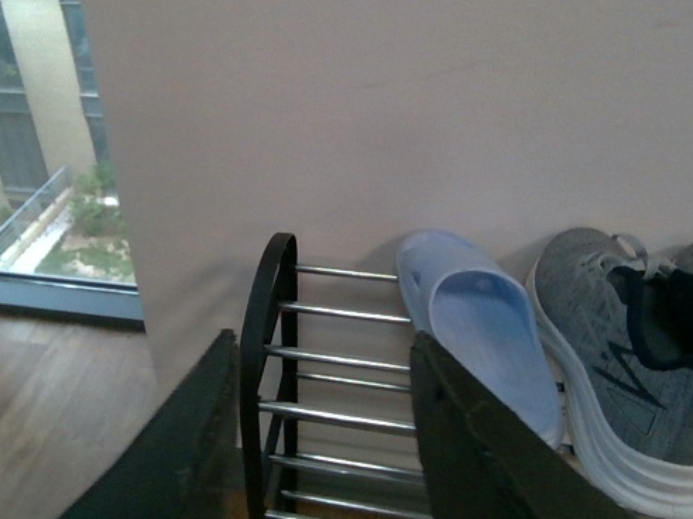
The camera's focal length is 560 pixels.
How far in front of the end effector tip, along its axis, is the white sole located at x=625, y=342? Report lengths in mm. 197 millimeters.
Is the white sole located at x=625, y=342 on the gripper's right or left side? Right.
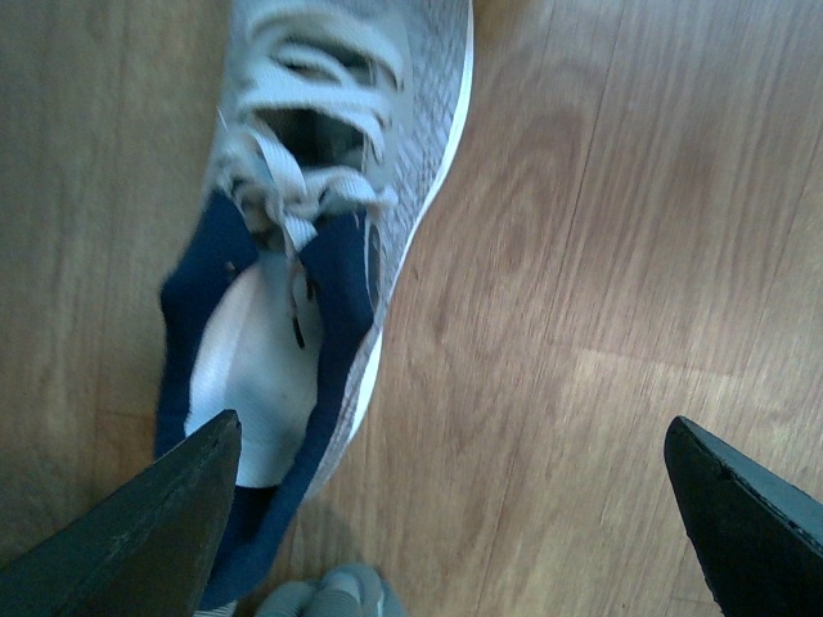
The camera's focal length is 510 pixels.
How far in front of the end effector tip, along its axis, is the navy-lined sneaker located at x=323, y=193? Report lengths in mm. 62 millimeters.
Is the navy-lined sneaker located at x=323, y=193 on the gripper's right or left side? Left.
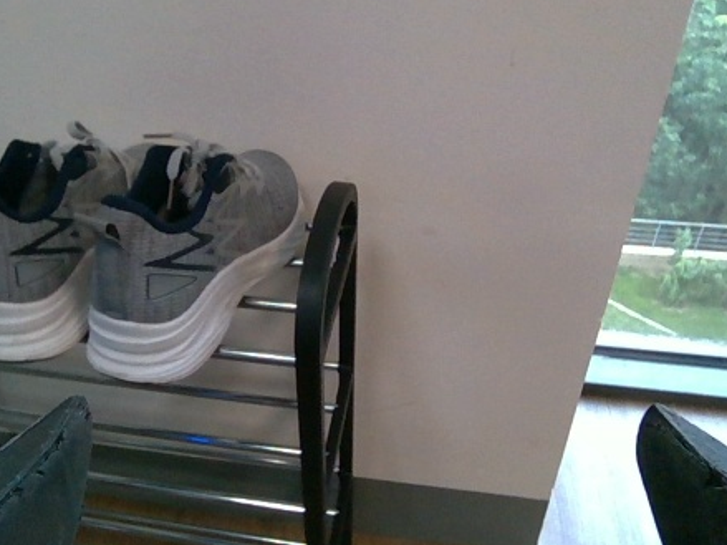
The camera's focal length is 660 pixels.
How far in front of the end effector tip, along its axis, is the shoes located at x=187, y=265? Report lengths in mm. 285 millimeters.
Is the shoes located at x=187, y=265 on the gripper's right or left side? Left.
